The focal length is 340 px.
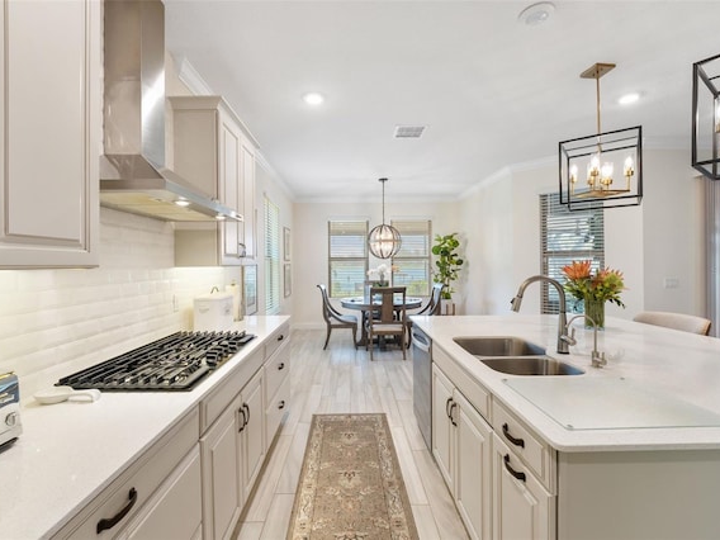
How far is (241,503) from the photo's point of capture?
1.74 metres

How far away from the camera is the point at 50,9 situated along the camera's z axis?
96 cm

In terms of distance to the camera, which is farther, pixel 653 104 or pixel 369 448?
pixel 653 104

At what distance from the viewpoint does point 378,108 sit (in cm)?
327

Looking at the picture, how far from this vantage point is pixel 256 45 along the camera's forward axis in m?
2.28

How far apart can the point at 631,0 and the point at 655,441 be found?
2386mm

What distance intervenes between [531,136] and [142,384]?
177 inches

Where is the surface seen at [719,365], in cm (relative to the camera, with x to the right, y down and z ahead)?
(160, 43, 158)

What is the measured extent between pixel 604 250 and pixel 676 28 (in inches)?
123

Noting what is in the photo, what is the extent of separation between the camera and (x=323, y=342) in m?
6.15

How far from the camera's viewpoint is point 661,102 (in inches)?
130

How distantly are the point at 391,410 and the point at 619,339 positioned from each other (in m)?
1.97

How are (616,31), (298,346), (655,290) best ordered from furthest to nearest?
(298,346) > (655,290) > (616,31)

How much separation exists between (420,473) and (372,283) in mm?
3881

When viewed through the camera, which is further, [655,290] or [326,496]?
[655,290]

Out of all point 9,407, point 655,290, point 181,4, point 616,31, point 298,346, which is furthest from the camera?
point 298,346

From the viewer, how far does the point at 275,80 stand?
8.97 feet

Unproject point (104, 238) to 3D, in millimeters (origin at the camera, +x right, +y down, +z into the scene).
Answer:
(-1280, -156, 1686)

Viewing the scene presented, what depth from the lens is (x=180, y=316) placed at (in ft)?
7.87

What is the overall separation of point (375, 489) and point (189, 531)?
4.09ft

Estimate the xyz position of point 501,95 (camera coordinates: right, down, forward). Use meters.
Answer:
(1.25, -1.55, 3.09)

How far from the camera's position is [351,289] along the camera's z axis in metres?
7.51

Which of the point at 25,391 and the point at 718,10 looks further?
the point at 718,10
